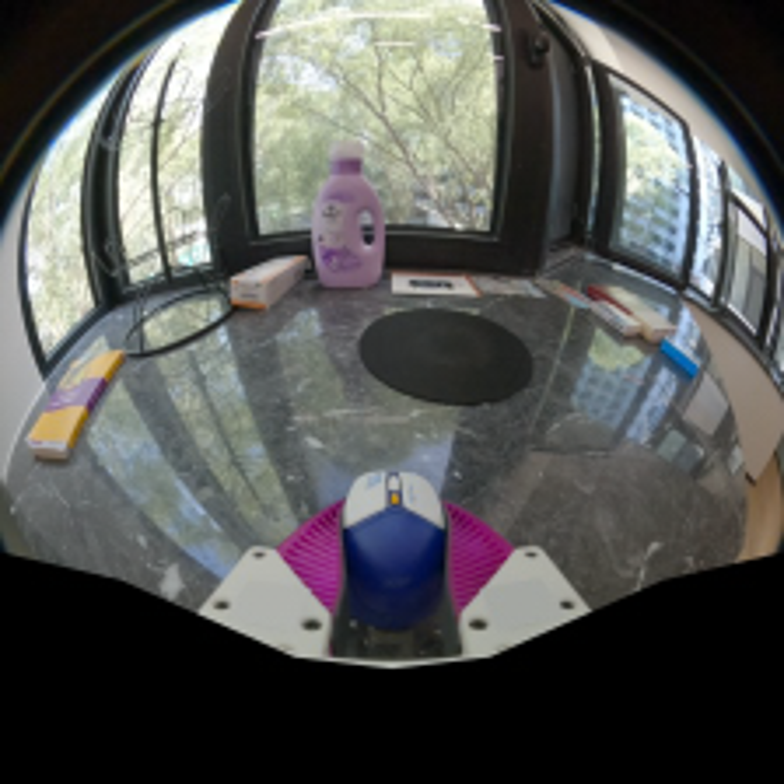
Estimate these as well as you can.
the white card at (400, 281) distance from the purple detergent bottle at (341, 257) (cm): 12
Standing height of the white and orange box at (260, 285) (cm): 5
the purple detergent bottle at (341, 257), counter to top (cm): 25
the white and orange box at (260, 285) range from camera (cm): 44
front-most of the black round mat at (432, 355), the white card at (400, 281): black round mat
